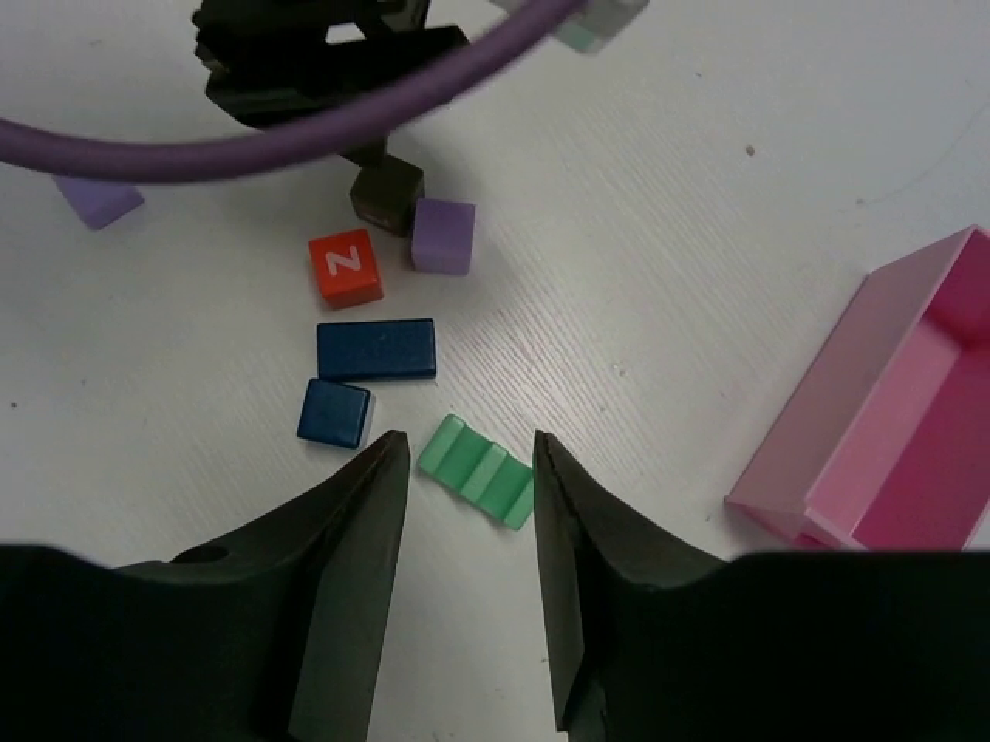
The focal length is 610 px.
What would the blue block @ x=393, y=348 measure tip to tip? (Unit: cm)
I make the blue block @ x=393, y=348 about 5.8 centimeters.
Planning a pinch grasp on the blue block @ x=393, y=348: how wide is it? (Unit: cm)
2.9 centimeters or so.
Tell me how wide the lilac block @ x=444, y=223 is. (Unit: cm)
The lilac block @ x=444, y=223: about 2.9 centimeters.
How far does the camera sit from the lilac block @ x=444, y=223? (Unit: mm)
Its depth is about 304 millimeters.
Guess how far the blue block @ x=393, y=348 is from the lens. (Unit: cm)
Maybe 30.9 centimeters.
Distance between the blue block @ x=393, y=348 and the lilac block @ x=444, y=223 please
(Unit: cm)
I'd say 6.8 centimeters.
